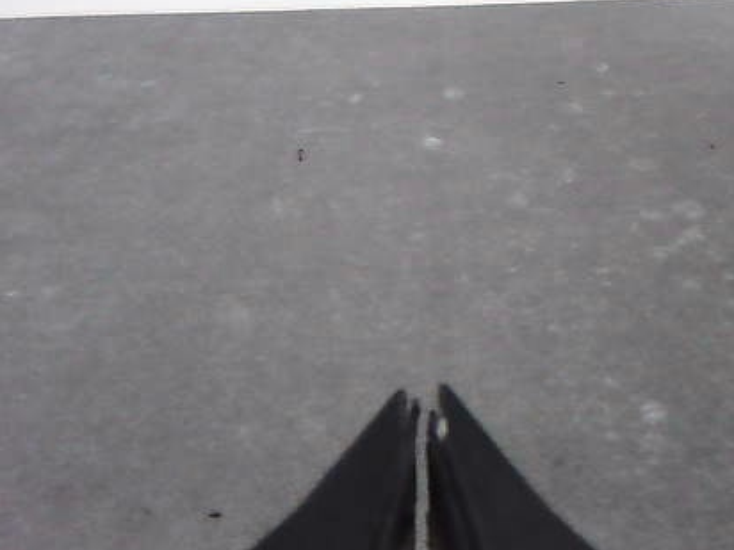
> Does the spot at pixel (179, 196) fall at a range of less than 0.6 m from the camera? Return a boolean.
true
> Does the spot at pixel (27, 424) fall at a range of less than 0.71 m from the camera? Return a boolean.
true
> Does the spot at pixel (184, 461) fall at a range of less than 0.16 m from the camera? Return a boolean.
false
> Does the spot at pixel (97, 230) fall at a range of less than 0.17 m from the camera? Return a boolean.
false
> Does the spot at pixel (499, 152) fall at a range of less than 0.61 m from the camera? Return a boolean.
true
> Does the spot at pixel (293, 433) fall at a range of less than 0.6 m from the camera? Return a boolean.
true
